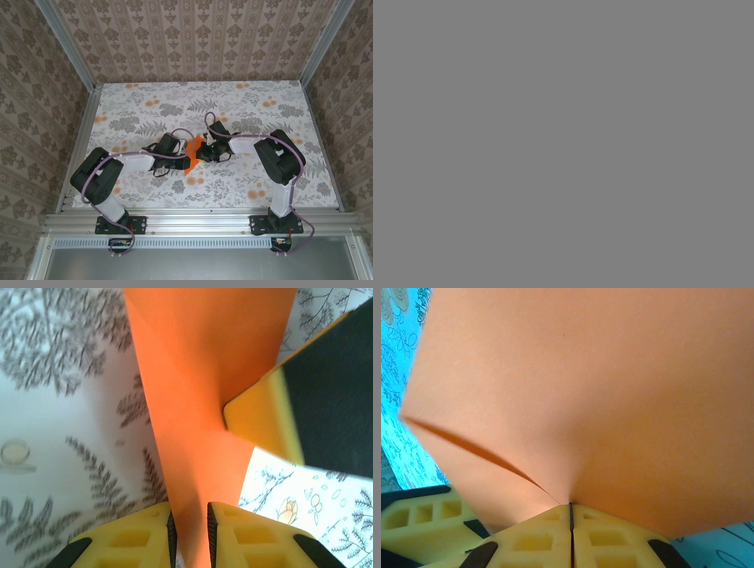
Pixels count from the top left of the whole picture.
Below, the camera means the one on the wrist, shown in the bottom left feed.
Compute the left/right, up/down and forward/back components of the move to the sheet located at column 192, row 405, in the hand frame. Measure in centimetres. left 0.0 cm; up 3.7 cm; forward 2.7 cm
